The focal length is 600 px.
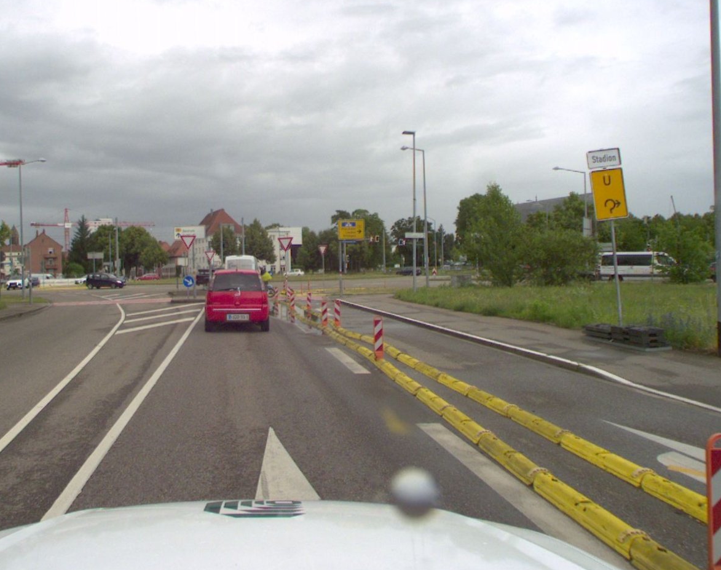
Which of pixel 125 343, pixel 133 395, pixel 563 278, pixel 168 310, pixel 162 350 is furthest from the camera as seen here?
pixel 563 278

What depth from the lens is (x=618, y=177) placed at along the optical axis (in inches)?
467

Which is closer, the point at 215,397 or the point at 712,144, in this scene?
the point at 215,397

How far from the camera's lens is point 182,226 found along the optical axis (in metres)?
32.7

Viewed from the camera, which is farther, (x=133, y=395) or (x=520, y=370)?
(x=520, y=370)

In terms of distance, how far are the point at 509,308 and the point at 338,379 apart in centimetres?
1095

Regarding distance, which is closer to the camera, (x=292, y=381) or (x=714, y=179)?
(x=292, y=381)

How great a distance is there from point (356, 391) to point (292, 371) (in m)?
1.65

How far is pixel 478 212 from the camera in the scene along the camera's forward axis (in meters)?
36.1

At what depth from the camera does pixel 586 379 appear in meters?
8.72

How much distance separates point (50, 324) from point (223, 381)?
519 inches

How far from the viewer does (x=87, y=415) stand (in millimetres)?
5962

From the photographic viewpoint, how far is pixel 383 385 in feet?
26.1

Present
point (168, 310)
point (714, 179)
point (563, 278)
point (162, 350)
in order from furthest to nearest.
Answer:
point (563, 278) > point (168, 310) > point (162, 350) > point (714, 179)

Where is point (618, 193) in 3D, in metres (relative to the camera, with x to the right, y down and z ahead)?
(4.46, -1.64, 11.88)

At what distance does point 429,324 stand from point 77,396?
10868 mm

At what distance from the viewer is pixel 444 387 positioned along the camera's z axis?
26.8 feet

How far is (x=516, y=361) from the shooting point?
10.3 m

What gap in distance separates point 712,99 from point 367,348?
254 inches

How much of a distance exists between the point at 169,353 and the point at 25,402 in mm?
3985

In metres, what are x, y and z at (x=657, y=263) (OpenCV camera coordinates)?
(15.93, -1.20, 37.12)

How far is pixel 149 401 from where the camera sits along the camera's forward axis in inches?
263

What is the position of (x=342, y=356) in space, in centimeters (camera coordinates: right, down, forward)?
(-41, 123, 1052)
